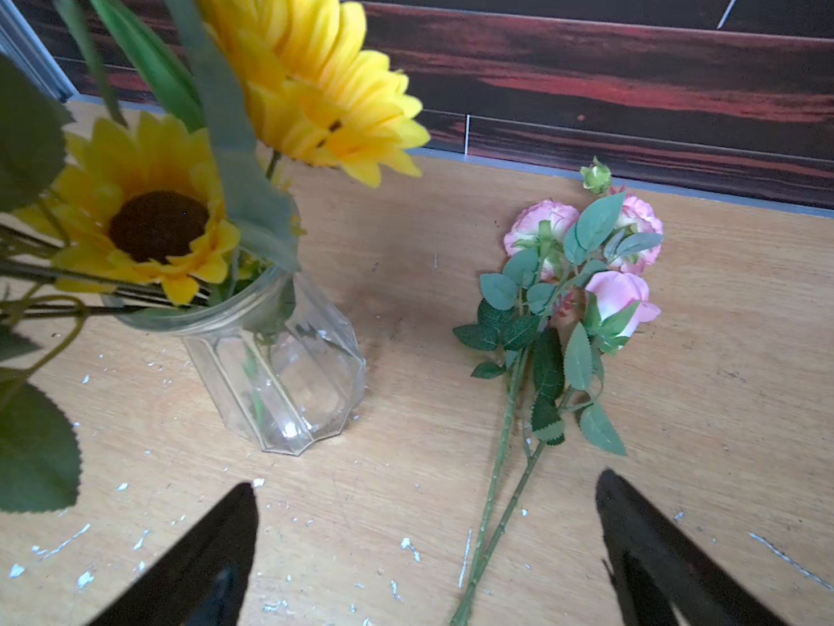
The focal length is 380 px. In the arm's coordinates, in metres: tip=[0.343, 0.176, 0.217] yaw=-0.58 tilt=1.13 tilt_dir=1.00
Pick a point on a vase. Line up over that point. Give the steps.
Vase: pixel (271, 345)
Spot straight below the gripper: (426, 566)
Error right in the picture ≈ -0.091 m
Error up in the picture ≈ 0.093 m
Picture right, in the arm's axes = (cos(yaw), sin(yaw)) = (cos(-0.58), sin(-0.58)) = (0.836, -0.548)
Picture up, in the arm's axes = (-sin(yaw), cos(yaw)) = (0.548, 0.836)
Move = error right × picture right + error up × picture up = -0.091 × (0.836, -0.548) + 0.093 × (0.548, 0.836) = (-0.025, 0.128) m
Target = tip + move = (0.343, 0.176) + (-0.025, 0.128) = (0.318, 0.304) m
Length of the move = √((-0.025)² + 0.128²) = 0.130 m
Lined up already (within 0.02 m)? 0.130 ≥ 0.02, so no
